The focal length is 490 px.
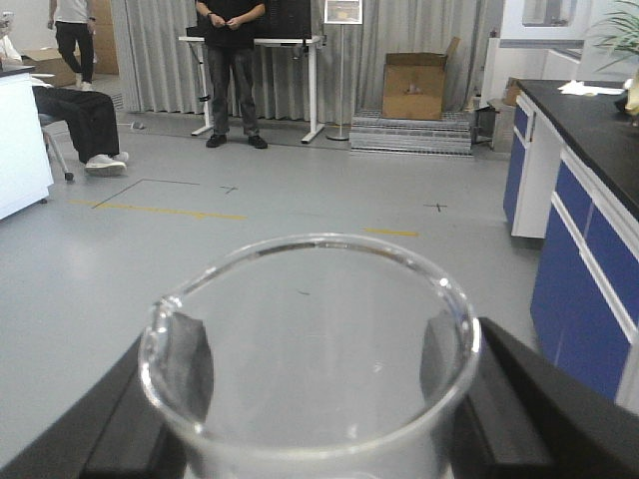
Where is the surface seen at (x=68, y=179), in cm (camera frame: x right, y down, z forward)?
(-166.6, -29.8, 331.9)

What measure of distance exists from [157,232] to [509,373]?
263.9 cm

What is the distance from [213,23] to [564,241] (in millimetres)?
3131

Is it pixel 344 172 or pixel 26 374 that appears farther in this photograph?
pixel 344 172

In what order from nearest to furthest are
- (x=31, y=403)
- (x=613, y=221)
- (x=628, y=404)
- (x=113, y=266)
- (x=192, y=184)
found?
(x=628, y=404) → (x=613, y=221) → (x=31, y=403) → (x=113, y=266) → (x=192, y=184)

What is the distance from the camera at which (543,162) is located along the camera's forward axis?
2.192 m

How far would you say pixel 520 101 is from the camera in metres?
2.403

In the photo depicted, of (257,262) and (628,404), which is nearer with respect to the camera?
(257,262)

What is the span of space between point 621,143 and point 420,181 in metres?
2.041

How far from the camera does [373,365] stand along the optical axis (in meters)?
0.114

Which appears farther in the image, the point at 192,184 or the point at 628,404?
the point at 192,184

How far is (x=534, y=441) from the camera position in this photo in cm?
7.9

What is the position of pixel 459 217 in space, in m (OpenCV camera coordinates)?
(0.799, -0.037, 2.786)

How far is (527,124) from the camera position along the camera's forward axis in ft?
7.223

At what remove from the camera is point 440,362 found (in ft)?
0.321

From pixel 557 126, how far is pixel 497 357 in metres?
1.712

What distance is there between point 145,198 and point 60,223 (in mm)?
506

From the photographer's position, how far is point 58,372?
157.8cm

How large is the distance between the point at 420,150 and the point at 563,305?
2741 millimetres

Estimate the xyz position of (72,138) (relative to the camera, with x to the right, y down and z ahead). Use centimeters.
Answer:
(-163.9, -57.2, 332.0)

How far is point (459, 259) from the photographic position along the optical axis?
2.312 meters

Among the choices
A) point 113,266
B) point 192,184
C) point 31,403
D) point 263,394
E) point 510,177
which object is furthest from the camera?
point 192,184

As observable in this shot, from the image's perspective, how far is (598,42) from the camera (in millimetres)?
2348
